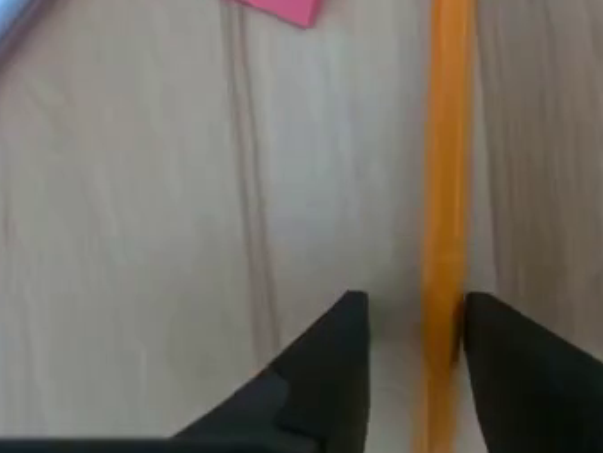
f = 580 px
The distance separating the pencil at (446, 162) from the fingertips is 0.031 m.
